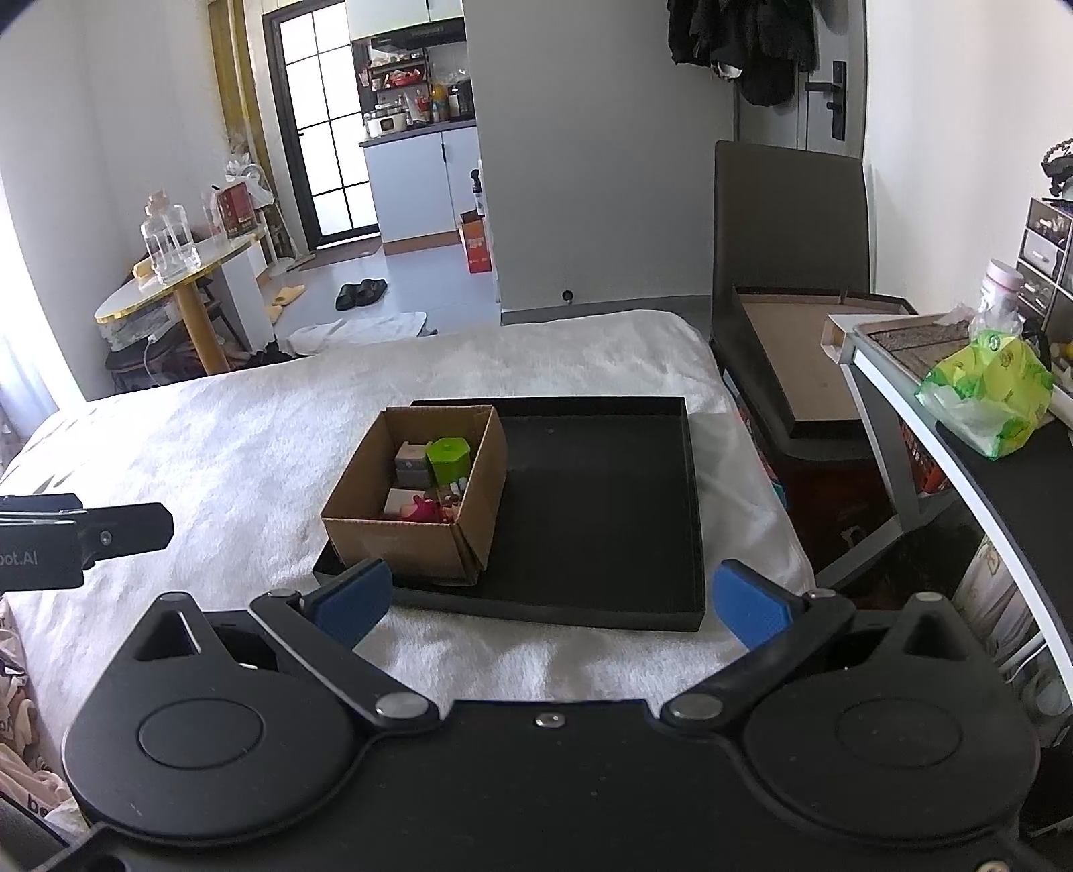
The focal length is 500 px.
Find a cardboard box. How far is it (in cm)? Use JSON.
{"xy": [453, 552], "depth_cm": 43.6}
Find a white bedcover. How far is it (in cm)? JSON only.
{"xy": [243, 455], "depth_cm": 70.0}
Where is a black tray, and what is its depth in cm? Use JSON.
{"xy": [597, 525], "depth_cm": 53.9}
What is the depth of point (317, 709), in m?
0.051
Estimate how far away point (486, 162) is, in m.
1.483
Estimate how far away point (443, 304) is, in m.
2.115
